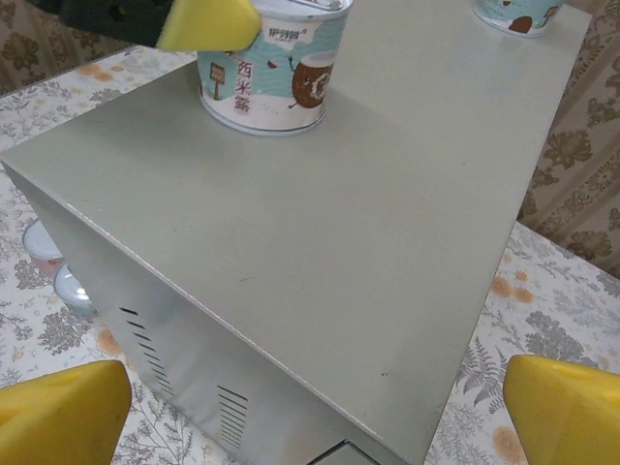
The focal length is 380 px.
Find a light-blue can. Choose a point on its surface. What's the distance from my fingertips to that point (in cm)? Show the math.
Where the fingertips would meet: at (317, 376), depth ≈ 9.3 cm
Light-blue can: at (526, 18), depth ≈ 33.7 cm
Forward = object depth - fingertip depth = 33.7 - 9.3 = 24.4 cm
Right of the fingertips ≈ 19.2 cm
Down from the fingertips ≈ -22.8 cm
Straight-line distance = √(forward² + right² + down²) = √(24.4² + 19.2² + (-22.8)²) = 38.5 cm
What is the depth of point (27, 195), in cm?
17.7
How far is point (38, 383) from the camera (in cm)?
7.7
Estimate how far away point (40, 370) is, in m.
0.425
